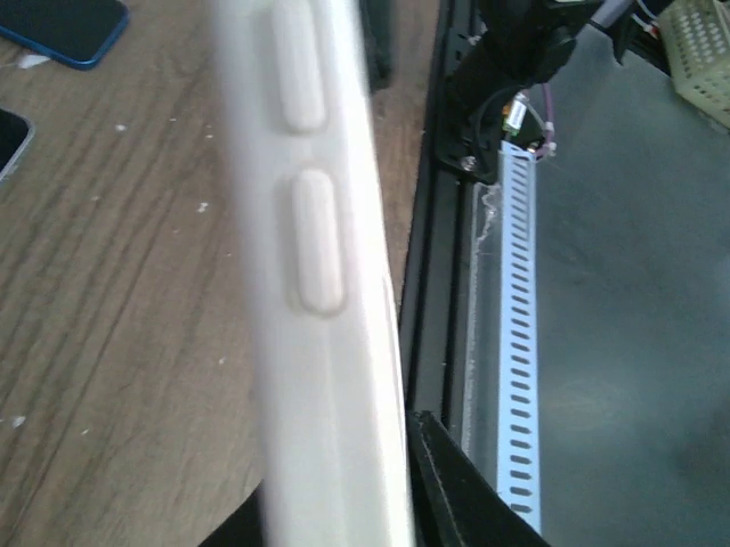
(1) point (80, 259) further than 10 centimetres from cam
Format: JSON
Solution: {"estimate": true}
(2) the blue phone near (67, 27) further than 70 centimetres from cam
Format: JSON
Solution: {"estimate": false}
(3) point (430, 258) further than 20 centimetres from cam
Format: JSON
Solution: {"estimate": true}
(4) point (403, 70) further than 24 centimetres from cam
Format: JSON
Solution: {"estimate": true}
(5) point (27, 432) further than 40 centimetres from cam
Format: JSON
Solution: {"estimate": false}
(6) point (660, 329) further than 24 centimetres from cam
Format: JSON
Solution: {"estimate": true}
